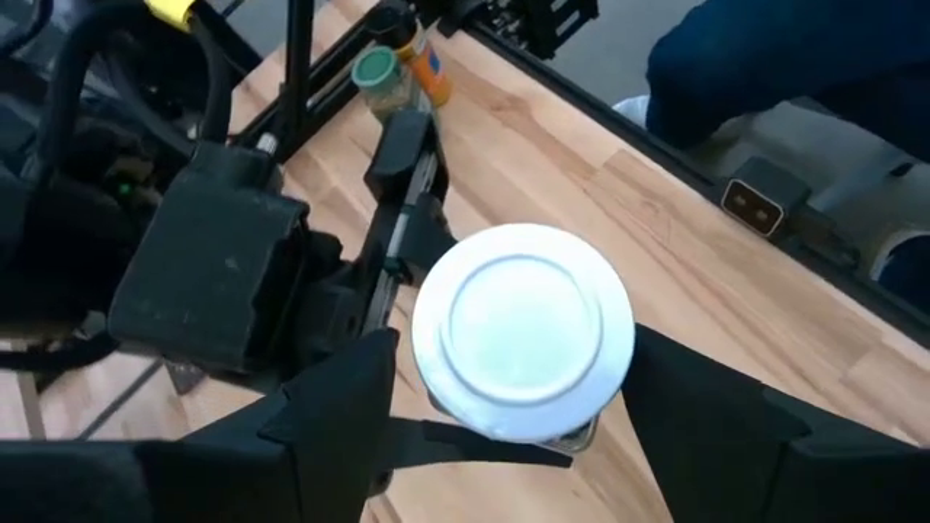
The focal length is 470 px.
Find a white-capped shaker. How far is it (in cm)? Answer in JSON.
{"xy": [523, 333], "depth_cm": 9.1}
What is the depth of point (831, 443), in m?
0.056
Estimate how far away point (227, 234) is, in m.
0.118
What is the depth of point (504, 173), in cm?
46.1
